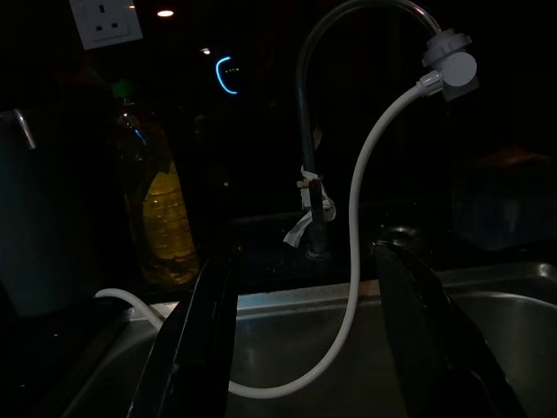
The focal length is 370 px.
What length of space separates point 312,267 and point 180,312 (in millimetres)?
396

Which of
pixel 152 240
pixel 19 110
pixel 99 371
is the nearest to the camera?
pixel 19 110

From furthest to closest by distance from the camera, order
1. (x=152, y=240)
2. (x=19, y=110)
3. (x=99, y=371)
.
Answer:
1. (x=152, y=240)
2. (x=99, y=371)
3. (x=19, y=110)

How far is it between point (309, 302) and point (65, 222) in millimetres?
305

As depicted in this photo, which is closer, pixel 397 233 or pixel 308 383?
pixel 308 383

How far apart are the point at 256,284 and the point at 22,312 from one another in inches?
11.08

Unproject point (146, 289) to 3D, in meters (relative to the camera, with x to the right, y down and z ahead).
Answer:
(-0.172, 0.104, 0.472)

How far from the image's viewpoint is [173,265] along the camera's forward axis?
47.6 centimetres

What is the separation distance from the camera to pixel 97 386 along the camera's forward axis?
369mm

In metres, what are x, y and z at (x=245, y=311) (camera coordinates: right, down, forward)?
(-0.040, 0.122, 0.436)

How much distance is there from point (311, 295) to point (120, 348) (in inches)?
8.92

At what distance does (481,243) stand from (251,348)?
0.998ft

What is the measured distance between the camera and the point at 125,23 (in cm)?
45.2

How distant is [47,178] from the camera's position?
1.339 feet

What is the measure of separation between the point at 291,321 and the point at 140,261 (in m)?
0.216

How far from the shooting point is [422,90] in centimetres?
31.6

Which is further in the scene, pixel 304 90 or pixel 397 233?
pixel 397 233

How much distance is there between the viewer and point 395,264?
0.093 meters

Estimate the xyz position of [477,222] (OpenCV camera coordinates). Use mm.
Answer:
(239, 16, 434)

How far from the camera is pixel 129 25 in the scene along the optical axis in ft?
1.485

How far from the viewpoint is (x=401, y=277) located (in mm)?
88

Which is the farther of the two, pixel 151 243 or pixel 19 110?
pixel 151 243

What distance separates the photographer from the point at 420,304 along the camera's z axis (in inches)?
3.03
